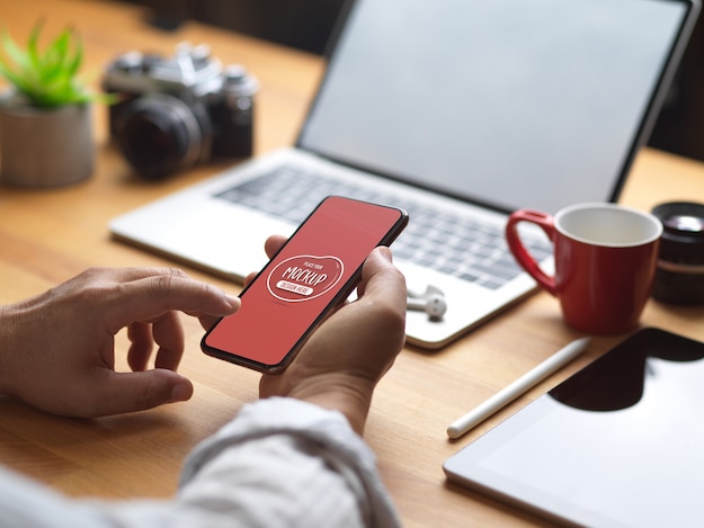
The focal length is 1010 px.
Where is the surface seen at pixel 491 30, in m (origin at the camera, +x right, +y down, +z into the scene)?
(0.15, -0.26, 1.11)

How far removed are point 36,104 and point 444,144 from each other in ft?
1.49

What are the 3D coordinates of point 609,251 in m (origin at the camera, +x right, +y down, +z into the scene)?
(0.21, -0.01, 0.82)

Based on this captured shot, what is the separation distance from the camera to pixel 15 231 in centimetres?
103

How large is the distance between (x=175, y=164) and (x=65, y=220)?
0.15m

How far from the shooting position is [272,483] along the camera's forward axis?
0.54m

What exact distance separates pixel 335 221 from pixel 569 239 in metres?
0.20

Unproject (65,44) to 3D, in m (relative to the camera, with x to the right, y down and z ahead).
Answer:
(-0.32, -0.24, 1.12)

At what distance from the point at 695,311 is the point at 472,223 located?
24 cm

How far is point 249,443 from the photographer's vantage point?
23.2 inches

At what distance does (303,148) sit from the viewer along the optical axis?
1.18m

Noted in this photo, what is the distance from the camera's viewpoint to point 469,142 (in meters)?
1.09

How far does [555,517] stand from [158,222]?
549 millimetres

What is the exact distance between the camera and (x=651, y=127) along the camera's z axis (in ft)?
3.60

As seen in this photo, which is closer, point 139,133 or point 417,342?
point 417,342

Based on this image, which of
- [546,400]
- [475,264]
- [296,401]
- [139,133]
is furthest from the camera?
[139,133]

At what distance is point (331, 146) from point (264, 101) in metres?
0.27

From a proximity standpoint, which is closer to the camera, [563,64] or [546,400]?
[546,400]

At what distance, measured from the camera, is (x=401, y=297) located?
694mm

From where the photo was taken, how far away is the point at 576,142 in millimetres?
1028

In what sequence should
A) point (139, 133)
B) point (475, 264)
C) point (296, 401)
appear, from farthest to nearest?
point (139, 133)
point (475, 264)
point (296, 401)

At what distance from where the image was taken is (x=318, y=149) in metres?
1.17

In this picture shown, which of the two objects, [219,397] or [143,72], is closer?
[219,397]
